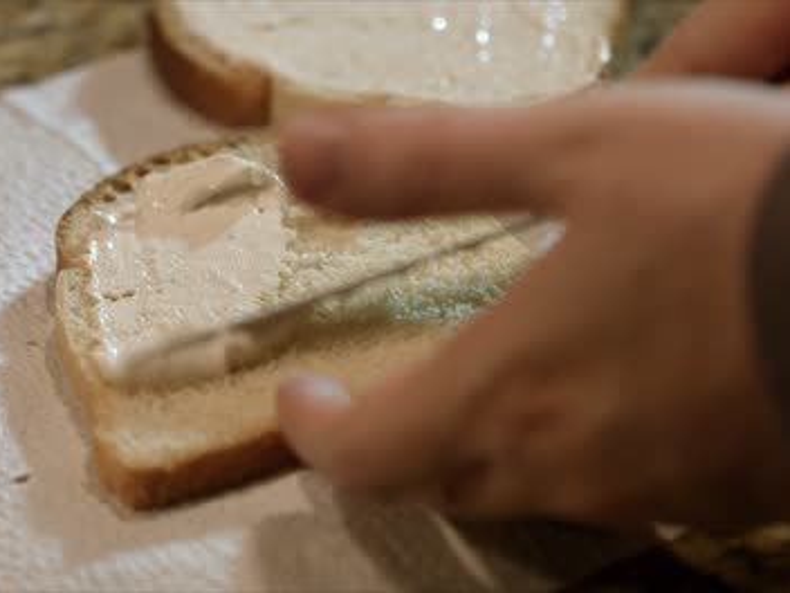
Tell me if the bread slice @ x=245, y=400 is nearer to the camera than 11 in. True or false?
False.

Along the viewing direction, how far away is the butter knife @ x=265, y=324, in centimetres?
46.2 cm.

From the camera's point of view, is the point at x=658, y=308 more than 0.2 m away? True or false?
True.

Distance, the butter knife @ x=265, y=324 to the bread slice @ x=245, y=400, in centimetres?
1.7 cm.

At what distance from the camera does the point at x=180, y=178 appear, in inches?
20.4 in.

